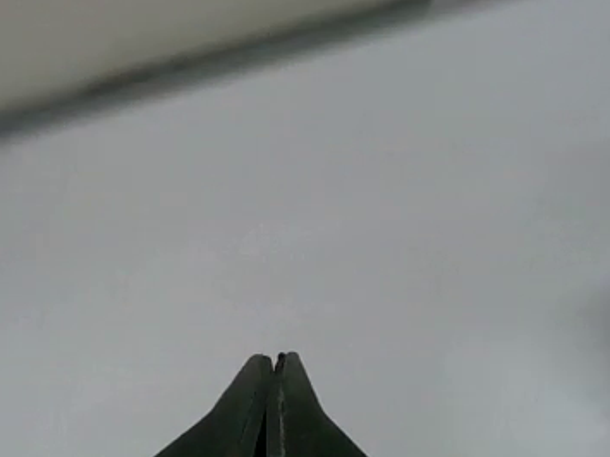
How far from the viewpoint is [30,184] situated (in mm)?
572

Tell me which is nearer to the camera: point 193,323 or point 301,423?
point 301,423

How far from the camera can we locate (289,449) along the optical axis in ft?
0.292

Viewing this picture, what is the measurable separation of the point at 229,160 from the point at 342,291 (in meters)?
0.149

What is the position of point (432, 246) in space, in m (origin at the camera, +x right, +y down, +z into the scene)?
(0.073, 0.011, 0.389)

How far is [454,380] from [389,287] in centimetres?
6.8

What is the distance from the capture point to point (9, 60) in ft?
1.970

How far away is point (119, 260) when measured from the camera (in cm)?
48.2

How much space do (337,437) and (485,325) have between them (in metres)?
0.273

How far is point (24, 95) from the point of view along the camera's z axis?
0.638 m

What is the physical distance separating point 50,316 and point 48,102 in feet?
0.786

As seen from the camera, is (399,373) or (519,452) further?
(399,373)

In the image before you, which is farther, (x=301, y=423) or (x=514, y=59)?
(x=514, y=59)

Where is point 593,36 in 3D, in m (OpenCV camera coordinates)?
(0.177, -0.117, 0.424)

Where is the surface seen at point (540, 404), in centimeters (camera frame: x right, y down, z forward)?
(11.3, 8.4, 32.0)

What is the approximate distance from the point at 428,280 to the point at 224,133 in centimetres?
21.0

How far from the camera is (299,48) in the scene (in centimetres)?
52.9

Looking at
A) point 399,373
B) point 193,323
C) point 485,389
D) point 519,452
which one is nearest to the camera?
point 519,452

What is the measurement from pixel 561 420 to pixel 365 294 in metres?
0.126

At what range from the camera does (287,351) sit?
1.270 ft

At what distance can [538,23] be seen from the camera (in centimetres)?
44.8

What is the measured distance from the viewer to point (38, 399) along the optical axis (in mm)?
442

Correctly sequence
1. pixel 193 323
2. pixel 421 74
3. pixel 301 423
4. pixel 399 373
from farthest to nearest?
pixel 421 74
pixel 193 323
pixel 399 373
pixel 301 423
